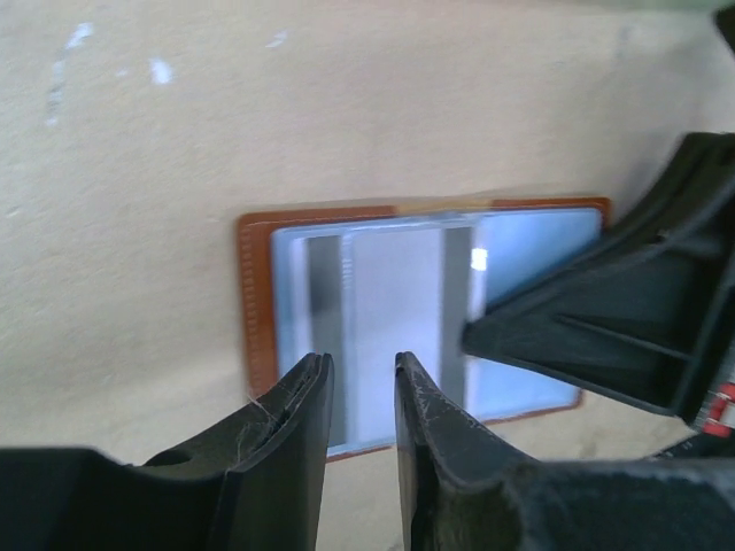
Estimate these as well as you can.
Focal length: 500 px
1. Can you tell how far point [639, 335] is from the camera?
[A] 7.0 inches [B] 2.0 inches [C] 3.7 inches [D] 1.0 inches
[A] 7.0 inches
2. Determine whether point [151, 432] is positioned at a distance of less than 4.1 inches from the camera.
[A] No [B] Yes
[A] No
3. Does point [683, 68] or point [659, 373] sit farther from the camera?
[A] point [683, 68] [B] point [659, 373]
[A] point [683, 68]
4. How far away does point [711, 280] sit from the point where this was shot?
[A] 2.9 inches [B] 6.4 inches [C] 4.3 inches
[B] 6.4 inches
5. camera to point [490, 294] distance pls
[A] 4.1 inches [B] 2.1 inches [C] 8.0 inches
[C] 8.0 inches
6. Please report the distance between the lens and point [454, 383].
[A] 12.7 inches [B] 8.3 inches
[B] 8.3 inches
7. Please estimate how far point [454, 383] lies from point [151, 432].
[A] 1.9 inches [B] 1.2 inches [C] 4.7 inches [D] 3.0 inches
[C] 4.7 inches
